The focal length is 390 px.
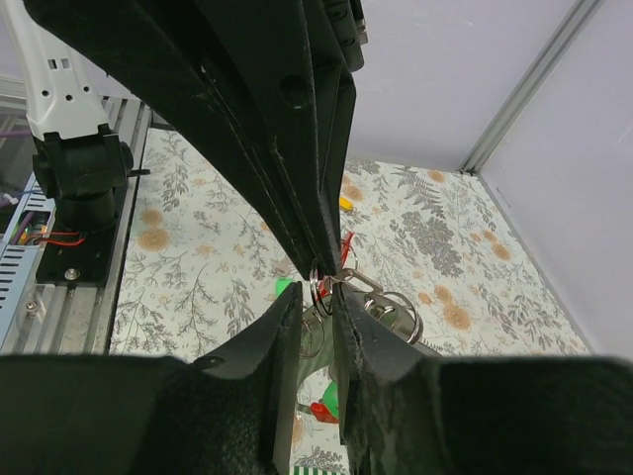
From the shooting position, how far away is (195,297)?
474mm

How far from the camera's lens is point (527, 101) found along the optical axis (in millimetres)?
808

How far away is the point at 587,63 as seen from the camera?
0.691m

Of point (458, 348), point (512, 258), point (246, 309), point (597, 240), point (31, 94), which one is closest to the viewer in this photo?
point (31, 94)

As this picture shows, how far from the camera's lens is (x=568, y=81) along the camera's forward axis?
72.5cm

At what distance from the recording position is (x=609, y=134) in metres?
0.649

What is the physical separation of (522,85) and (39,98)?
834 mm

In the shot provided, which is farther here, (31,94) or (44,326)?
(44,326)

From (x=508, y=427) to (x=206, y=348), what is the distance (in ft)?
1.454

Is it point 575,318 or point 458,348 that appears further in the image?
point 575,318

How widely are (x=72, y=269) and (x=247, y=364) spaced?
455 mm

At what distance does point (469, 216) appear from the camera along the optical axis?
0.778m

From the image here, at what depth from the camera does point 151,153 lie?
618mm

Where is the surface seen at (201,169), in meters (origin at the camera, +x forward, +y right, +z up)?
(0.629, -0.193, 0.117)

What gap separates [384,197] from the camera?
731 mm

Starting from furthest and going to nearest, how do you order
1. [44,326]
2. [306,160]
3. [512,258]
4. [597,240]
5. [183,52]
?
[512,258] > [597,240] > [44,326] > [306,160] > [183,52]

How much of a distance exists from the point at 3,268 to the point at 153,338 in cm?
18.4

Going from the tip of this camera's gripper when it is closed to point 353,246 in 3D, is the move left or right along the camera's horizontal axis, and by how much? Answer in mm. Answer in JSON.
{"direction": "right", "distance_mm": 54}

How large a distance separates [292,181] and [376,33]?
668 millimetres

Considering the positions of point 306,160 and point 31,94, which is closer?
point 306,160

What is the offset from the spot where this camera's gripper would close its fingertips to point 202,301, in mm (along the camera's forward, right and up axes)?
(325, -144, -54)

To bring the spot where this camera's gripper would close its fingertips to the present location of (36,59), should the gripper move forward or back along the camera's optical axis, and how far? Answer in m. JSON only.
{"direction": "forward", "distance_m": 0.188}

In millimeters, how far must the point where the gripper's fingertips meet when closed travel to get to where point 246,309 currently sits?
354

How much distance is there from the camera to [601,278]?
650 mm

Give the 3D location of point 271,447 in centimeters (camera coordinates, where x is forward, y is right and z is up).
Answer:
(6.8, -0.9, -3.7)

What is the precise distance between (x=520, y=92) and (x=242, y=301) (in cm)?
71.8

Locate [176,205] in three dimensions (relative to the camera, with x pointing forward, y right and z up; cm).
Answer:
(56.2, -20.9, 5.3)
